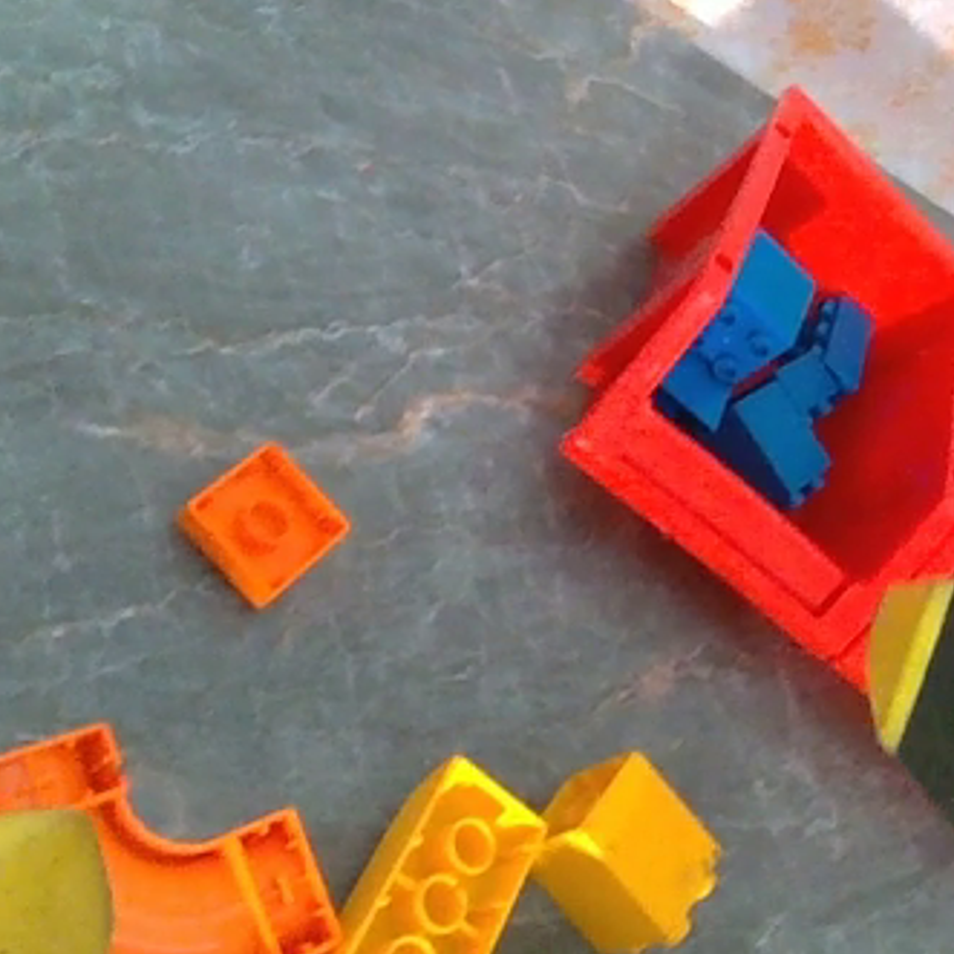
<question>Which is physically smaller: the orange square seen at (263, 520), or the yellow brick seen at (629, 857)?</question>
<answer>The orange square.</answer>
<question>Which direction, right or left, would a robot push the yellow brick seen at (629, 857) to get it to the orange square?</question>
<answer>Left.</answer>
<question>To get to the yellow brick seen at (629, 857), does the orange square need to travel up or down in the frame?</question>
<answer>Down.</answer>
